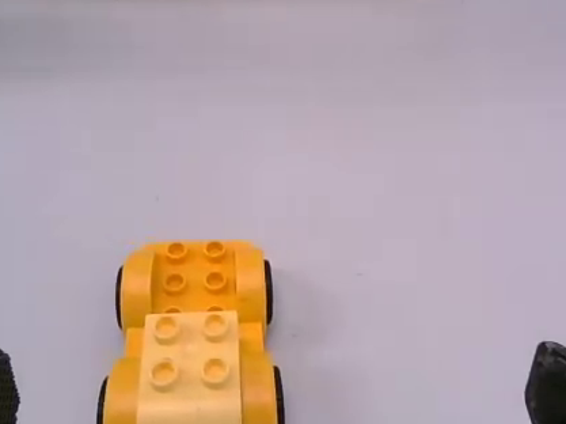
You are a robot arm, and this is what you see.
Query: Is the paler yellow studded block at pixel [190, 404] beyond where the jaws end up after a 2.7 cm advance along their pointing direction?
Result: yes
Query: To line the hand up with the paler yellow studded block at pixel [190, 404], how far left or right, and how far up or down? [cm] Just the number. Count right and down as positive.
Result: -2, 6
